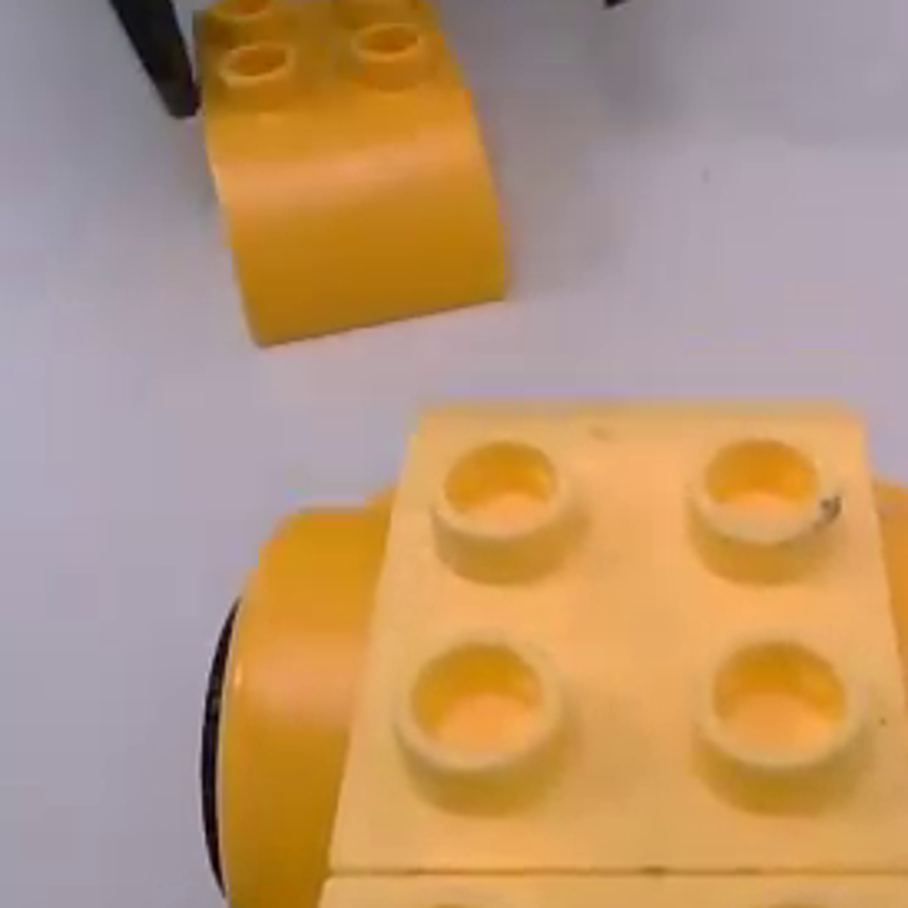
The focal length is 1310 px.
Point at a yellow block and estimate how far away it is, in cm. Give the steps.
Location: (339, 117)
Opposite edges: (212, 176), (475, 121)
Apparent span = sqrt((475 - 212)**2 + (176 - 121)**2) = 269 px
Physical span ~ 3.1 cm
Depth = focal length * physical span / apparent span = 1310 * 3.1 / 269 = 15.1 cm
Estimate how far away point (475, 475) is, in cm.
8.7
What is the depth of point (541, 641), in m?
0.079
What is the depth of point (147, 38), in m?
0.153
